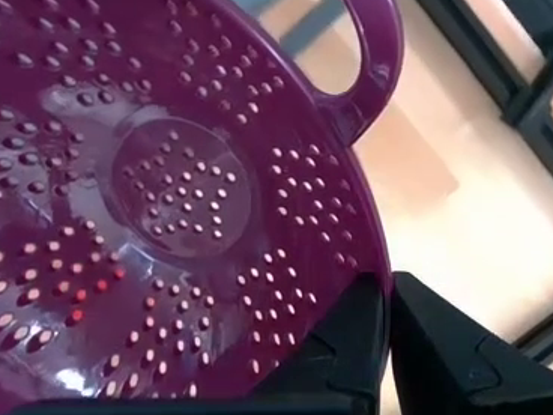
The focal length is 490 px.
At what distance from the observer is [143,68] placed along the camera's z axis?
12.4 cm

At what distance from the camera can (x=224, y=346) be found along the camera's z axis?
13.7cm

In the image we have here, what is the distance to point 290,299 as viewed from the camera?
0.425ft

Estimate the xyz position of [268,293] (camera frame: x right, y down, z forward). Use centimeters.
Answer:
(-0.2, 2.3, 13.3)

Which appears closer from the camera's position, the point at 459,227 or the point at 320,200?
the point at 320,200

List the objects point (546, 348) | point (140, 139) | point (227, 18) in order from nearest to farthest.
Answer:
point (227, 18) < point (140, 139) < point (546, 348)

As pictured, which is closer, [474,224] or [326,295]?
[326,295]

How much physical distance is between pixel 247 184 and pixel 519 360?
84 mm

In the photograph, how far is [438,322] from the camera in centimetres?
7.5

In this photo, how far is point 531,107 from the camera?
0.292 meters

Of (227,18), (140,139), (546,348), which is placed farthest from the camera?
(546,348)

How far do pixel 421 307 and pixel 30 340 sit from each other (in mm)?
110

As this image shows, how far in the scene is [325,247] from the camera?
119mm

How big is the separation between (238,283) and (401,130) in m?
0.230

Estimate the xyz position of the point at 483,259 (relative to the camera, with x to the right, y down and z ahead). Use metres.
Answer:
(0.148, 0.037, 0.335)

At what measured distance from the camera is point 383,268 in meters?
0.101

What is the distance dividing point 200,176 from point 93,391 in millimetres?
65

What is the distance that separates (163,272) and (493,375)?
0.105m

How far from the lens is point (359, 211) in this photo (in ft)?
0.344

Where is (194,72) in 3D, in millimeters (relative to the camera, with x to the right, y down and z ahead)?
(-19, -31, 119)

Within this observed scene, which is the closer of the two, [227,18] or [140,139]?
[227,18]

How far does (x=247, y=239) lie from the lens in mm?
136

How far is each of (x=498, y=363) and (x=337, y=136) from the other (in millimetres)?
56
